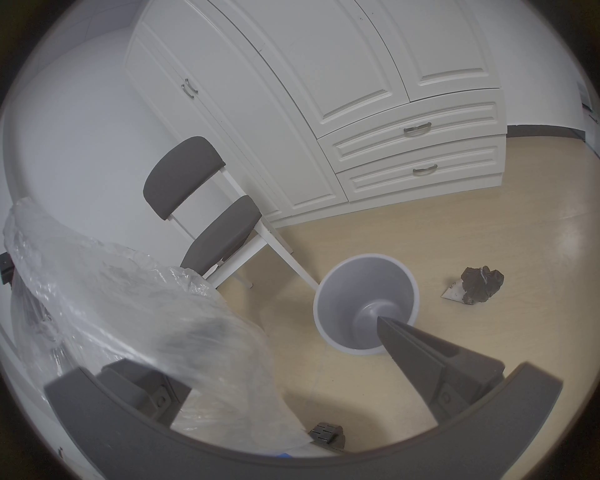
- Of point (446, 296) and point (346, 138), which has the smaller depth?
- Point (446, 296)
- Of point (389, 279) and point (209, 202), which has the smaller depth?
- Point (389, 279)
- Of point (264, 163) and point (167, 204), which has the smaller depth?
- Point (167, 204)
